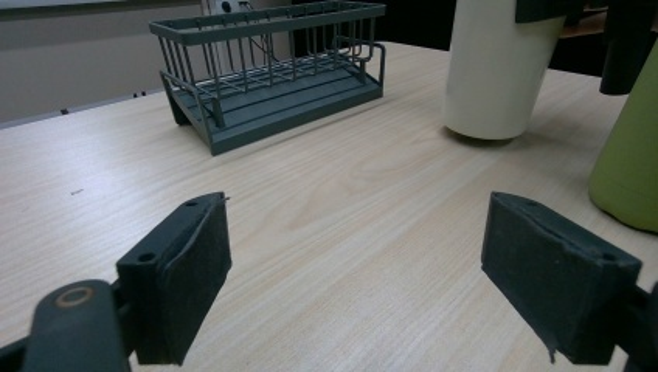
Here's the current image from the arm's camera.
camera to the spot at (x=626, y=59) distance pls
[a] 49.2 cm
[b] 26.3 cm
b
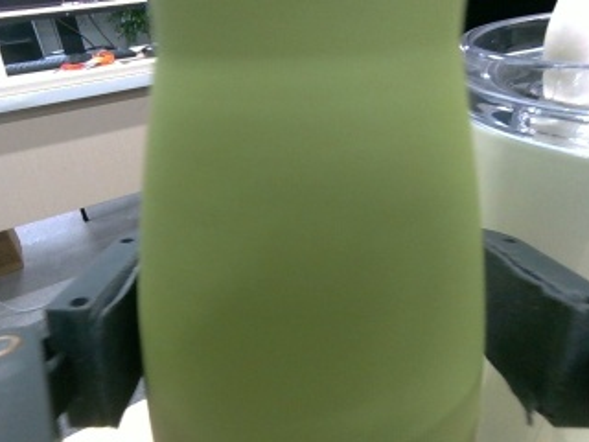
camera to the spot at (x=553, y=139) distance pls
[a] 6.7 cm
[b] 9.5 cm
b
